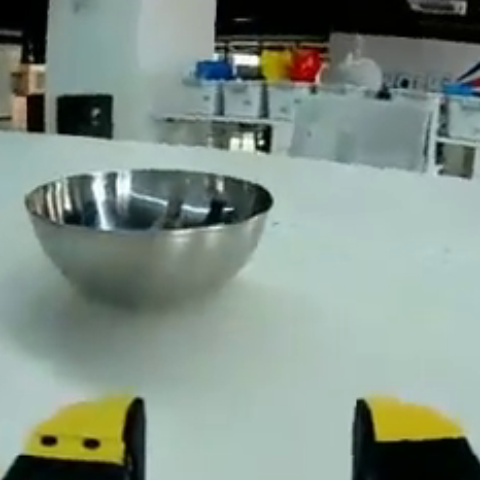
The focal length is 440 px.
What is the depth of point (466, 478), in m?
0.060
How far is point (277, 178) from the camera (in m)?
0.886
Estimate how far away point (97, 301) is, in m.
0.345
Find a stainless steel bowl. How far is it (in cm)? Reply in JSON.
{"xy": [134, 237], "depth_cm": 26.6}
